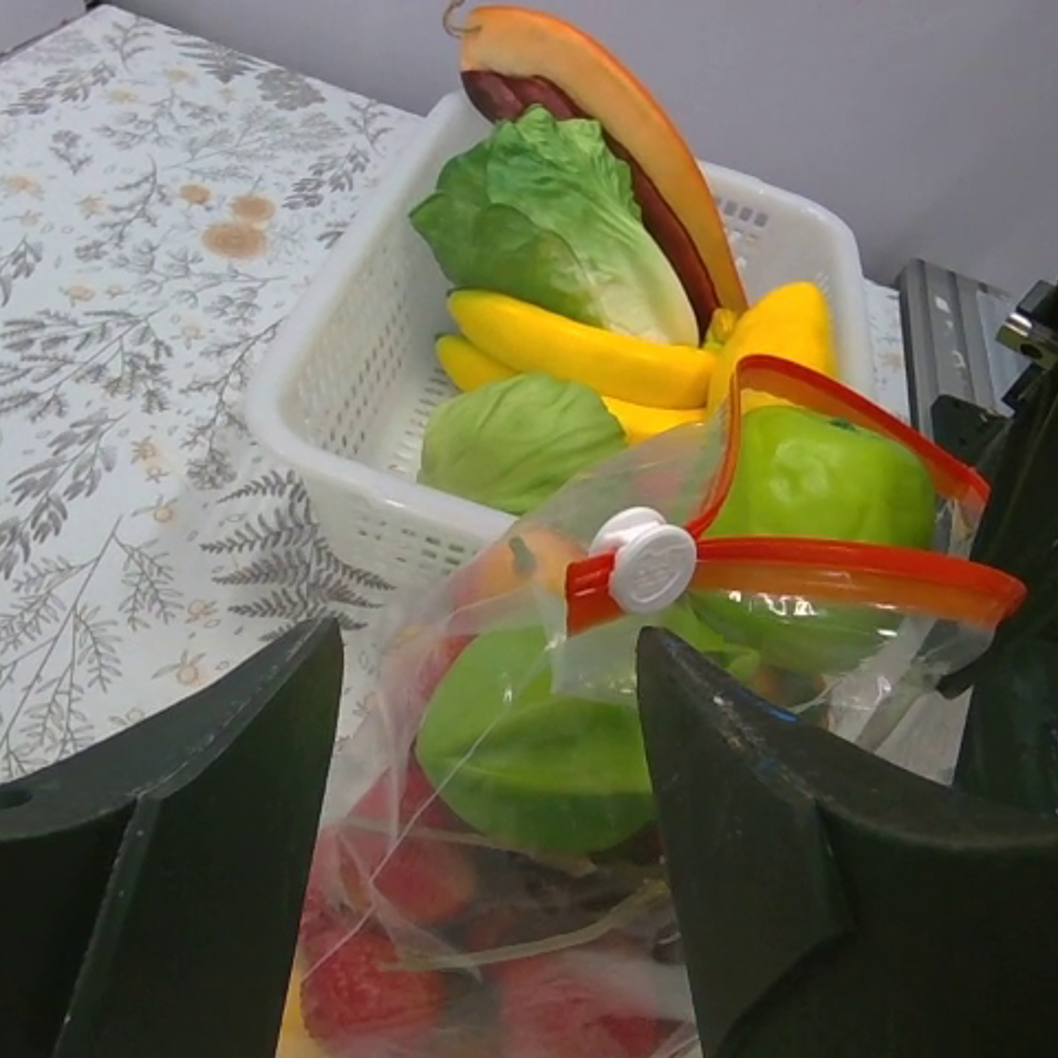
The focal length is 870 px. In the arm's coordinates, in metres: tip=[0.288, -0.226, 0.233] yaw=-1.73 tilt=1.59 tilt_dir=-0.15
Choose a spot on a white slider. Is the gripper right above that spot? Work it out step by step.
White slider: at (655, 552)
Where the gripper would land: (429, 797)
Error right in the image ≈ 0.024 m
Error up in the image ≈ 0.008 m
Image right, in the arm's axes = (cos(yaw), sin(yaw)) = (cos(-1.73), sin(-1.73)) = (-0.159, -0.987)
Image up, in the arm's axes = (-sin(yaw), cos(yaw)) = (0.987, -0.159)
Move = error right * image right + error up * image up = 0.024 * (-0.159, -0.987) + 0.008 * (0.987, -0.159) = (0.004, -0.025) m
New position = tip + move = (0.288, -0.226) + (0.004, -0.025) = (0.292, -0.251) m
Distance to move = sqrt(0.004^2 + (-0.025)^2) = 0.025 m
Lined up (within 0.02 m)? 0.025 >= 0.02, so no
